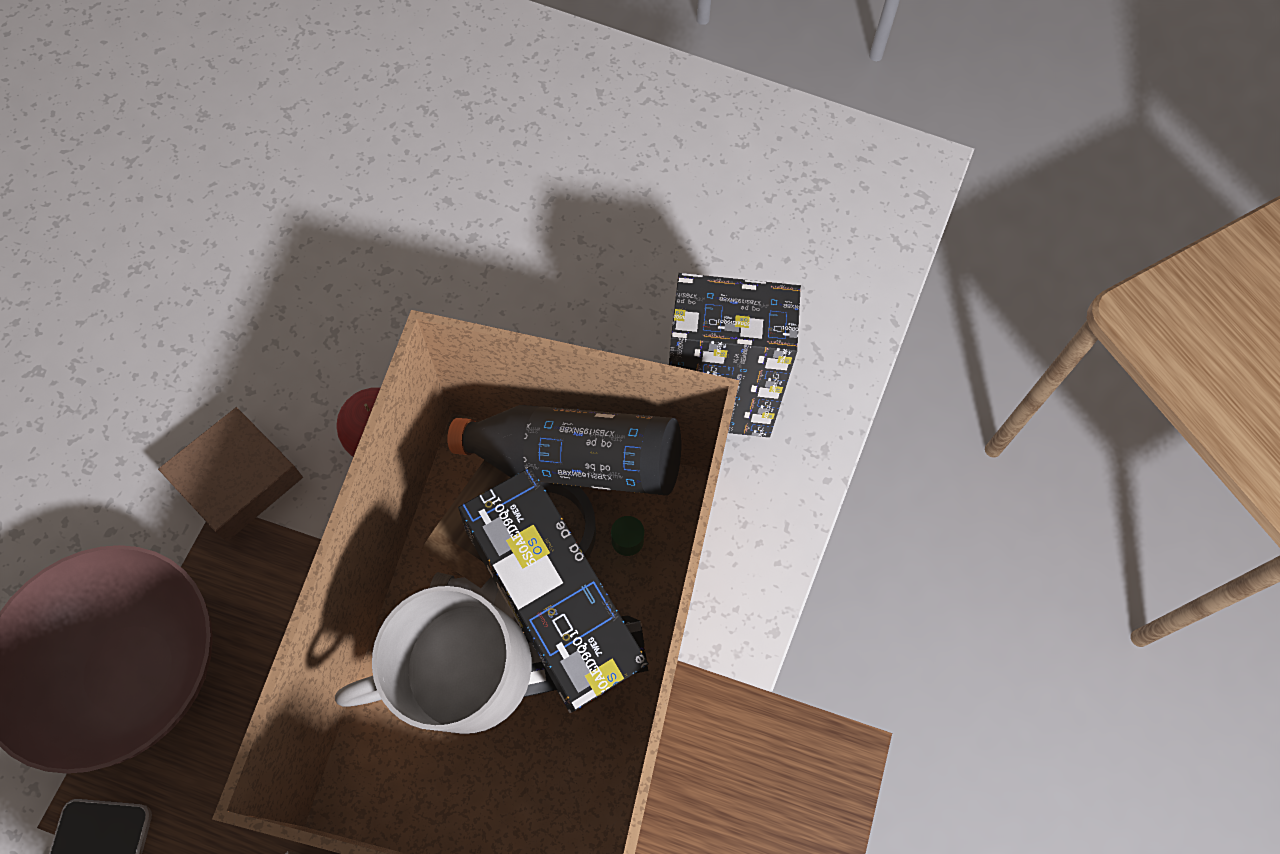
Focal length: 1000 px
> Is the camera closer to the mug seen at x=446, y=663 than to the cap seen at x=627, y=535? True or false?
True.
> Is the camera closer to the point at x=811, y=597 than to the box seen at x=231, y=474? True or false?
False.
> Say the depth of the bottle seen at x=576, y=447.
It's roughly 767 mm from the lens.
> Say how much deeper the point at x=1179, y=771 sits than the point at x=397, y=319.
Just about 558 mm.
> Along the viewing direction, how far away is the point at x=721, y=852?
Maybe 775 mm.
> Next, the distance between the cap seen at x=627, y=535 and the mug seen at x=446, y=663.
Close to 205 mm.
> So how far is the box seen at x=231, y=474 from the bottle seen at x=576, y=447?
About 324 mm apart.
